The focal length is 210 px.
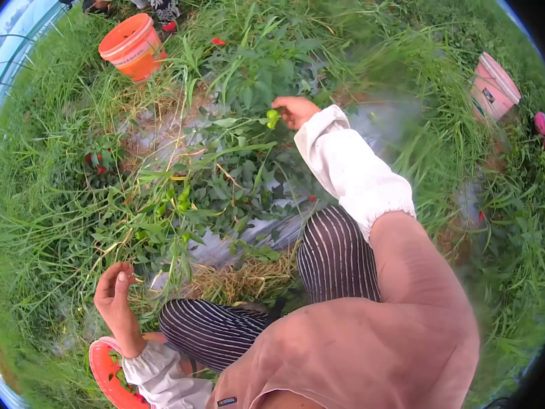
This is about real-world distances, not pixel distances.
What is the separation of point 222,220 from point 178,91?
0.653 metres

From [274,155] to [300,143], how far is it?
0.190 metres

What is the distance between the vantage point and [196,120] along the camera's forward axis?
80.5cm

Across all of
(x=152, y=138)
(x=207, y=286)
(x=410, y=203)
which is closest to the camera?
(x=410, y=203)

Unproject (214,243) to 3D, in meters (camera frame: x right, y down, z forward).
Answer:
(-0.191, 0.130, 0.665)

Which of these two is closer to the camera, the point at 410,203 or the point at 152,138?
the point at 410,203

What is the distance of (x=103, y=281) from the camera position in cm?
24.6

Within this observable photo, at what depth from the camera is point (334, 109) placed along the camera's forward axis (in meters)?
0.361

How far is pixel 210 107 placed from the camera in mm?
799

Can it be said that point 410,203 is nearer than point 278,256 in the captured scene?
Yes

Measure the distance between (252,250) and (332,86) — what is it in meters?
0.715

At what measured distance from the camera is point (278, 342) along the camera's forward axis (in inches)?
9.99

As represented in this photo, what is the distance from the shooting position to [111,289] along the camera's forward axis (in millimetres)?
262

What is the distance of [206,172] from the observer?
682 millimetres

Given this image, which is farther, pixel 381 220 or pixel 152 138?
pixel 152 138

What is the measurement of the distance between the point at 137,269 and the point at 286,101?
77.6 cm

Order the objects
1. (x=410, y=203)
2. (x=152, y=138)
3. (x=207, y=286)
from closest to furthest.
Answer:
1. (x=410, y=203)
2. (x=207, y=286)
3. (x=152, y=138)

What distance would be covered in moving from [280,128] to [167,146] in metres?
0.517

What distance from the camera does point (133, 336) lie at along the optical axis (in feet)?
0.810

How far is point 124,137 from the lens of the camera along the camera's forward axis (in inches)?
31.54

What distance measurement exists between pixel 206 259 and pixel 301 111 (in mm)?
538

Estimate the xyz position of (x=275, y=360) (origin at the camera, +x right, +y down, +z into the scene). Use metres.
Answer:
(0.008, 0.210, 0.226)

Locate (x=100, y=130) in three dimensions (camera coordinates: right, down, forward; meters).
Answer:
(-0.951, -0.423, 0.820)
